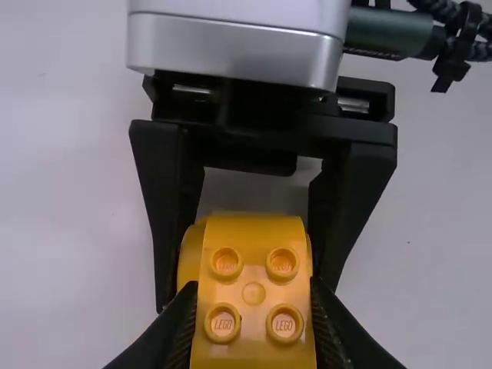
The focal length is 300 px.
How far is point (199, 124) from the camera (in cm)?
11.3
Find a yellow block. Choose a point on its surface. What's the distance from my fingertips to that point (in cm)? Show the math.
Where the fingertips would meet: pixel (254, 296), depth ≈ 9.5 cm
Yellow block: pixel (250, 260), depth ≈ 8.9 cm
Ahead = object depth - fingertip depth = 8.9 - 9.5 = -0.6 cm
Right of the fingertips ≈ -0.1 cm
Down from the fingertips ≈ -1.3 cm
Distance = √(ahead² + right² + down²) = √((-0.6)² + (-0.1)² + (-1.3)²) = 1.4 cm
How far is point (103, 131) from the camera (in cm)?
20.8
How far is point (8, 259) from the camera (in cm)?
15.4
